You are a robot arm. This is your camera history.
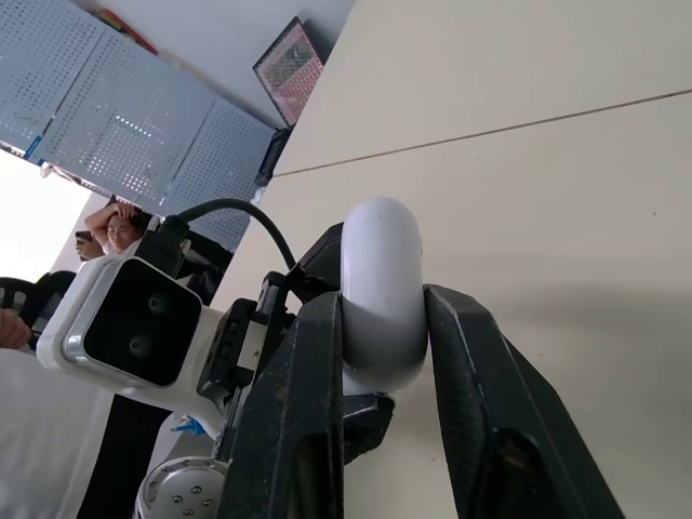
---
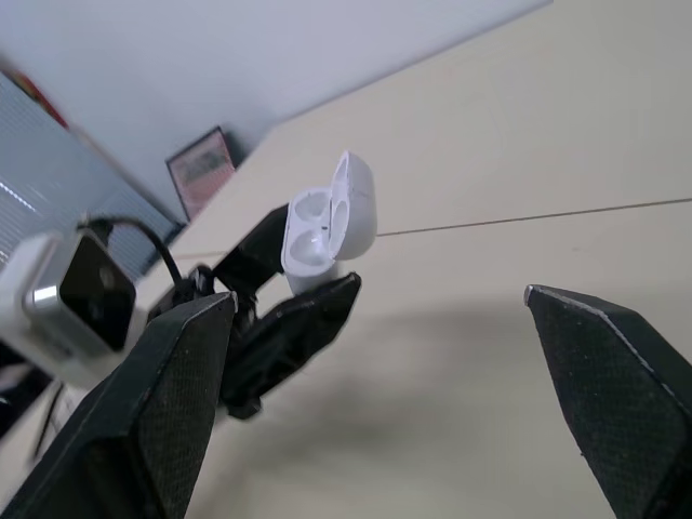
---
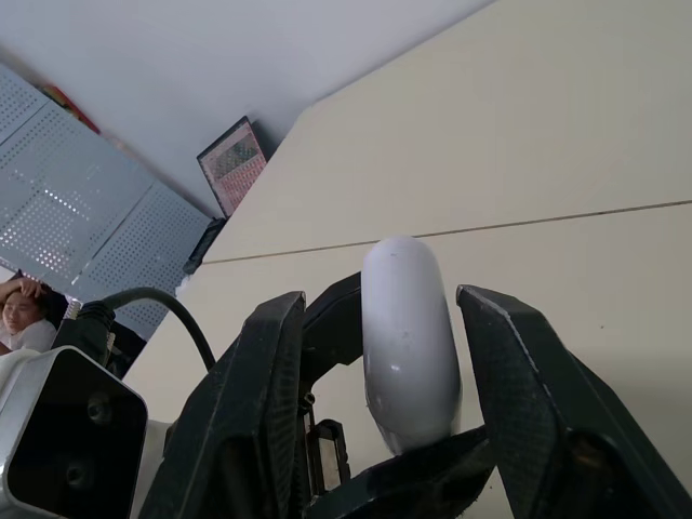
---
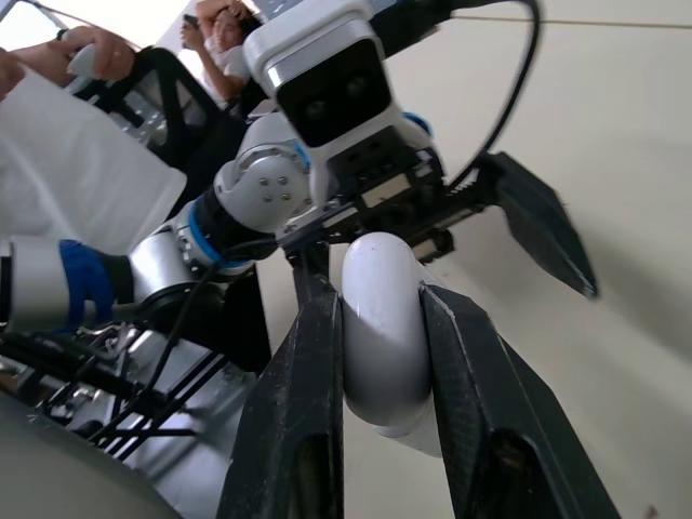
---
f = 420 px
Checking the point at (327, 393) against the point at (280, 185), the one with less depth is the point at (327, 393).
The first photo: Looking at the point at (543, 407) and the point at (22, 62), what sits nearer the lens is the point at (543, 407).
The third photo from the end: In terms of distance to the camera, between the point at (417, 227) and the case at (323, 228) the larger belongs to the point at (417, 227).
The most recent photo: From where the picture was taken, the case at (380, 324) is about 8cm away.
